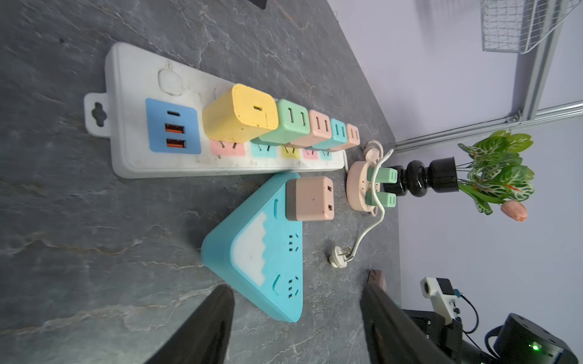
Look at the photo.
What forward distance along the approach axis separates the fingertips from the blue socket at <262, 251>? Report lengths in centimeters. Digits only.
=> 6.5
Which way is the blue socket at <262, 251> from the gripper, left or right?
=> left
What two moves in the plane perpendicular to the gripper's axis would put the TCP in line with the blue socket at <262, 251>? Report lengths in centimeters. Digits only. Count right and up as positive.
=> [-2.7, -4.0]
